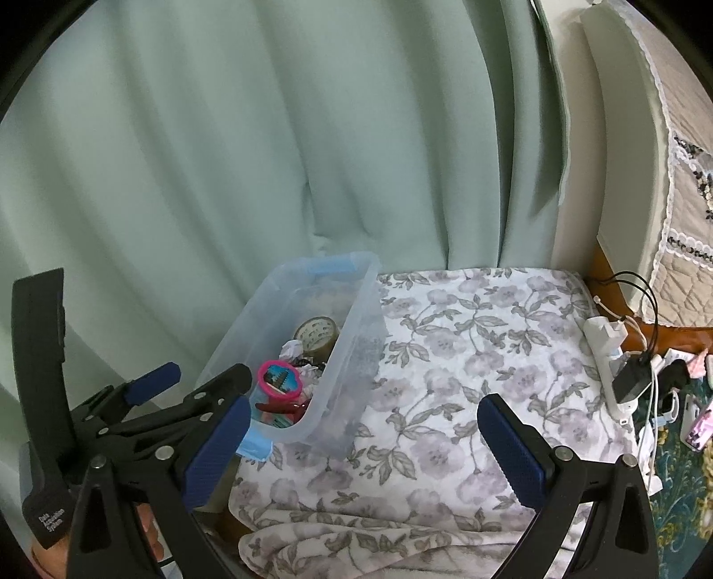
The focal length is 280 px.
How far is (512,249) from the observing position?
483mm

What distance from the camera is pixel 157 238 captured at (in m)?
0.334

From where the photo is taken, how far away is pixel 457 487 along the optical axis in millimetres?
290

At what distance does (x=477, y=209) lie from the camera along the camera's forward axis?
429mm

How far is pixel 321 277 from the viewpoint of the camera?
0.487 meters

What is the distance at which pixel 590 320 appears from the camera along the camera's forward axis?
0.351 meters

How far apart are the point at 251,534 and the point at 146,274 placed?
427 millimetres

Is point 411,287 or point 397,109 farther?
point 411,287

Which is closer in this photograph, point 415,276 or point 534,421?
point 534,421

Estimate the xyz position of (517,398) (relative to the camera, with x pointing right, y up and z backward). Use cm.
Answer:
(23.3, -12.8, -34.6)

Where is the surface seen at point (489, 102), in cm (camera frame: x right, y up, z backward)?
(18.5, 30.2, -27.3)

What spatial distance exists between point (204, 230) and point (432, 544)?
1.994ft

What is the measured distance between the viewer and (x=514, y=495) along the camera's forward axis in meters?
0.252

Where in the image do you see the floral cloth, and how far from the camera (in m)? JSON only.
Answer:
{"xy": [468, 356], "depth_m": 0.427}

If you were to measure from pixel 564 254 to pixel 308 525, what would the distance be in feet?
2.210

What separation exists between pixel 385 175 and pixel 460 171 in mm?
131

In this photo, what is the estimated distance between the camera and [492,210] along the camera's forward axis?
16.55 inches

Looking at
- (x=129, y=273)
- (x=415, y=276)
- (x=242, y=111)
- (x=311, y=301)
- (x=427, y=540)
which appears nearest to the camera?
(x=427, y=540)
